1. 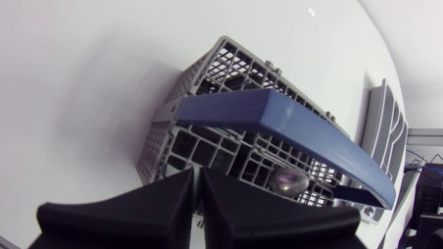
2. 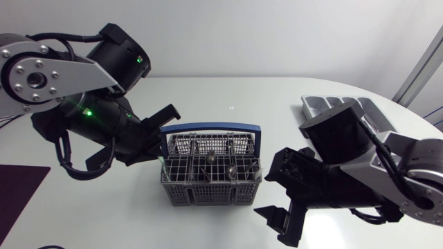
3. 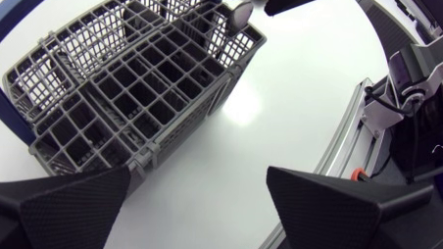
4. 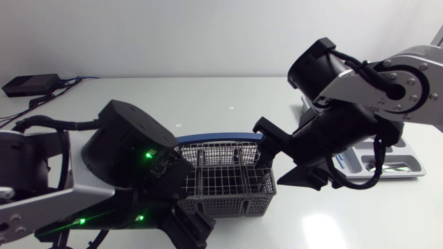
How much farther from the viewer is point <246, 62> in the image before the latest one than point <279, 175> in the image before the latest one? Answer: 3.9 in
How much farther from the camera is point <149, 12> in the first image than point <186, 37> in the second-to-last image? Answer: 3.2 in
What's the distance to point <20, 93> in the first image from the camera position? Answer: 7.3 in
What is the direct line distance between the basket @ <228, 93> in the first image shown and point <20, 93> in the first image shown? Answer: 10.2 in
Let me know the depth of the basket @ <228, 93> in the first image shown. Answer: 4.4 in
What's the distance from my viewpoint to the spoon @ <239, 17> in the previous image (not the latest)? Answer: 7.2 in
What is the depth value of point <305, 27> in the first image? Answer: 15.7 in
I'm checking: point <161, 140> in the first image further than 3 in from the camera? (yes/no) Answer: Yes
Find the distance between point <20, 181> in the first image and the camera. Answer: 7.3 in
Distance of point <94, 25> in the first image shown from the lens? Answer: 9.0 in
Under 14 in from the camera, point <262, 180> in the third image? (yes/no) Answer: Yes
